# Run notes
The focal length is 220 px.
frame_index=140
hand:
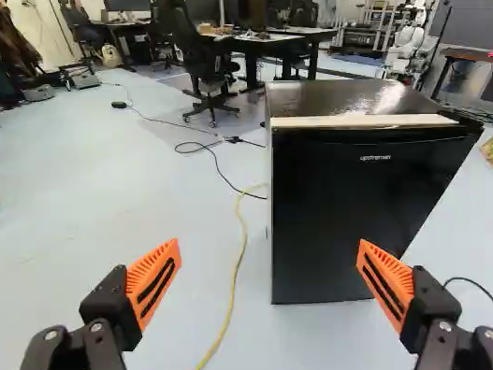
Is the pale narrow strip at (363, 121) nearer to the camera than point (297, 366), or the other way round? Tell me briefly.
Looks like the pale narrow strip at (363, 121).

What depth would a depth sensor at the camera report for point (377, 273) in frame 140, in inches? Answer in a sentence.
That's 5.4 inches.

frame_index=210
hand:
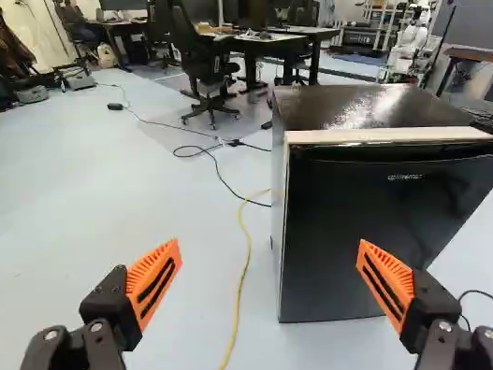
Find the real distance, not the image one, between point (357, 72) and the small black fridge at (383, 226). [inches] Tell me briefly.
196.6 inches

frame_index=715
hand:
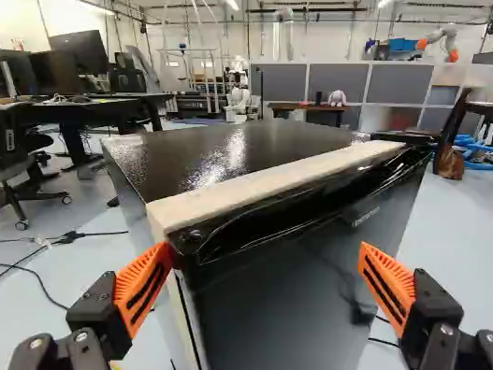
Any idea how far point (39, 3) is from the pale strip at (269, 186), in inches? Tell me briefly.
Somewhere around 300.7 inches.

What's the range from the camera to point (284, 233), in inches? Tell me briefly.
Close to 7.8 inches.

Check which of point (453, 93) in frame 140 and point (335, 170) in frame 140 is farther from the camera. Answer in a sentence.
Point (453, 93) in frame 140 is deeper.

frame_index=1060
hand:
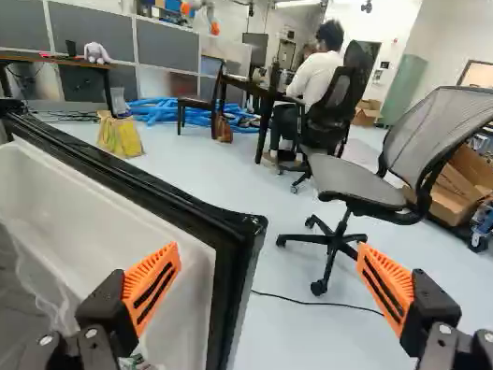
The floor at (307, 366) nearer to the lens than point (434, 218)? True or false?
true

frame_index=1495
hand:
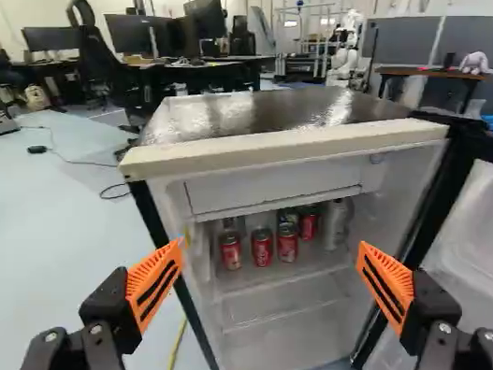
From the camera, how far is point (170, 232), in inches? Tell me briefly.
12.6 inches, roughly.

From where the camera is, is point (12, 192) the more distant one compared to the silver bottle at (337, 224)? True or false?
true

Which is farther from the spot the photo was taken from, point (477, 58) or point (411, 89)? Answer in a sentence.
Point (411, 89) is farther.

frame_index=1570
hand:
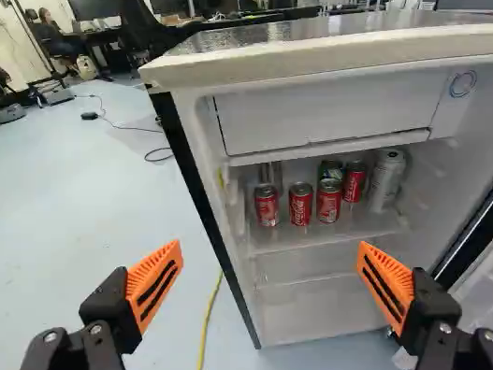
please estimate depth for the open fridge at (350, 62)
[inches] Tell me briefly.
Maybe 7.9 inches.

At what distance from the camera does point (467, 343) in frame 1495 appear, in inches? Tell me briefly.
Depth: 3.4 inches.

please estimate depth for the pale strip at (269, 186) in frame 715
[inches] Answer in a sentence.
That's 8.8 inches.

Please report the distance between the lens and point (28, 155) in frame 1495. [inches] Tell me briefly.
Roughly 103.6 inches from the viewpoint.

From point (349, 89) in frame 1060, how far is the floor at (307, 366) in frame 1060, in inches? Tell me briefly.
Straight line: 70.3 inches.

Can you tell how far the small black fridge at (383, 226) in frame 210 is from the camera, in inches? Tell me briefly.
Around 19.9 inches.

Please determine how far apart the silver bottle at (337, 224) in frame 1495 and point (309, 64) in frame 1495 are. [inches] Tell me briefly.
Approximately 242.6 inches.

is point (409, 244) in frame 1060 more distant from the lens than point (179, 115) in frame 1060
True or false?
false

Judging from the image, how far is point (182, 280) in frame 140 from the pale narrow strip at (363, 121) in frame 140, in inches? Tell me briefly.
roughly 39.4 inches

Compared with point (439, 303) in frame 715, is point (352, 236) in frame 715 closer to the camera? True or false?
false

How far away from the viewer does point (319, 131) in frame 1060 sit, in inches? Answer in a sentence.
That's 74.2 inches.

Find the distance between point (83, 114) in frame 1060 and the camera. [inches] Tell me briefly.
119.3 inches.

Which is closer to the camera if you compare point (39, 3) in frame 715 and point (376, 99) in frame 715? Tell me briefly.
Point (376, 99) in frame 715.

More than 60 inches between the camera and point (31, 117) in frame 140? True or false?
true

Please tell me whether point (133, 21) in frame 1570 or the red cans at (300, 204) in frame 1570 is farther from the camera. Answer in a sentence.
Point (133, 21) in frame 1570 is farther.

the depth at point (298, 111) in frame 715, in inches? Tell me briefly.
Close to 134.3 inches.

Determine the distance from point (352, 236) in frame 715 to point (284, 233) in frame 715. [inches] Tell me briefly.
roughly 5.2 inches

